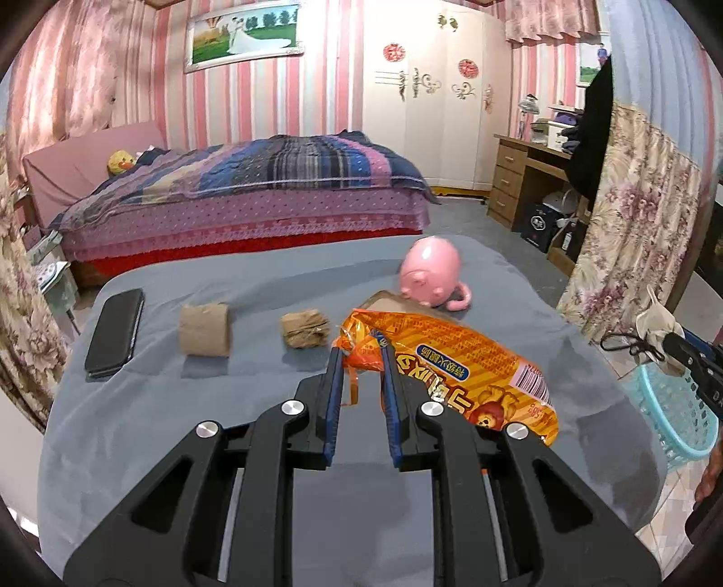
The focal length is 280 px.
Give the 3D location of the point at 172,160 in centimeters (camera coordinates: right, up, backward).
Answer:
(-156.3, 105.2, -175.4)

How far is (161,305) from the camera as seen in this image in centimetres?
32.1

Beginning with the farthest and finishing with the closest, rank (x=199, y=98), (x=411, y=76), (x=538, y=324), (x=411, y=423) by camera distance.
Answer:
(x=199, y=98) → (x=411, y=76) → (x=538, y=324) → (x=411, y=423)

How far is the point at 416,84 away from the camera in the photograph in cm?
199.9

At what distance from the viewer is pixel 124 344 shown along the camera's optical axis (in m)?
0.24

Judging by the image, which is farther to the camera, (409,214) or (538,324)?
(409,214)

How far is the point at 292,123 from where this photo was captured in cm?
254.6

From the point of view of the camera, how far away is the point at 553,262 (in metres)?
1.57

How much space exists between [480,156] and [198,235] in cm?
263.0

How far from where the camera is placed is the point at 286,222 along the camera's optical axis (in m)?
1.15

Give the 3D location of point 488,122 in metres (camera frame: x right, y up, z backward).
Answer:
(1.286, 1.678, -2.255)

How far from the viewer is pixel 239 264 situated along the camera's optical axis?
409mm

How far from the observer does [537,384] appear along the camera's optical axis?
0.12 meters

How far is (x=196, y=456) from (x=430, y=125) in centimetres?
277.2

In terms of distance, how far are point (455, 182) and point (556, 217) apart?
48.83 inches

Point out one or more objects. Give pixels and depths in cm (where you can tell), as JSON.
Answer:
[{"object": "grey table", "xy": [181, 429]}, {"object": "crumpled brown paper ball", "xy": [305, 329], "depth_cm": 27.3}, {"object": "black phone", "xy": [115, 332]}, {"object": "orange snack wrapper", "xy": [457, 366], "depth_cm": 12.1}, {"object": "pink pig mug", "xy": [434, 276], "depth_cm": 32.1}, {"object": "cardboard roll", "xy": [204, 329], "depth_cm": 25.0}]

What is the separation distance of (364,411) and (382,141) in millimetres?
2500

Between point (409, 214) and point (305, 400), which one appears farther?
point (409, 214)
